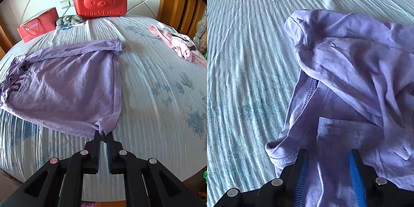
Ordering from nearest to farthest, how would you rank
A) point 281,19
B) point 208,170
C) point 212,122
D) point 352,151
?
point 352,151 → point 208,170 → point 212,122 → point 281,19

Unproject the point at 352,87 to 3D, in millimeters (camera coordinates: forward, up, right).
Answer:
(137, 15, 39)

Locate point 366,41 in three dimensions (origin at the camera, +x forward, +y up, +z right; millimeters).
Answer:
(164, 77, 66)

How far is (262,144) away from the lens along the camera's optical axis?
0.455 feet

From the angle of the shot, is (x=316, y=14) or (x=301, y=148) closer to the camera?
(x=301, y=148)

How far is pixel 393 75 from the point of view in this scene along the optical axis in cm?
13.3

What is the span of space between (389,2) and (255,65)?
29.8 cm

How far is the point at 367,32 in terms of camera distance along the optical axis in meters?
0.174

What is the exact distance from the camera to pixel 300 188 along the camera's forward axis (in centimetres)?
8.0

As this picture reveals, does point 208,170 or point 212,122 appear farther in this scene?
point 212,122

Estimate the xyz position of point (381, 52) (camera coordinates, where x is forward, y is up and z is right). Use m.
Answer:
(0.157, 0.061, 0.081)

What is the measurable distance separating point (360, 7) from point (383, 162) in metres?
0.253

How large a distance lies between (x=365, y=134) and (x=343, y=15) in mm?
151

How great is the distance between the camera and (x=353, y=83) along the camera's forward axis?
0.450 ft

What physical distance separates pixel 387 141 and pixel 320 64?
97mm

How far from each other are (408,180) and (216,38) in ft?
1.098

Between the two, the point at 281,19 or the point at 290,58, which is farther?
the point at 281,19

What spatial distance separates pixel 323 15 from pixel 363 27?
2.15 inches

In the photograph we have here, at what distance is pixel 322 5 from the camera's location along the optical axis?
0.740 feet

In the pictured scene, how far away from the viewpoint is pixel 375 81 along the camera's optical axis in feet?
0.443

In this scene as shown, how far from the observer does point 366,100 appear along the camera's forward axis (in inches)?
5.20

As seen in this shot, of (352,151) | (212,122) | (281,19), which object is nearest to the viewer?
(352,151)

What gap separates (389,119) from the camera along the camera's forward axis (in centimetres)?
11.7
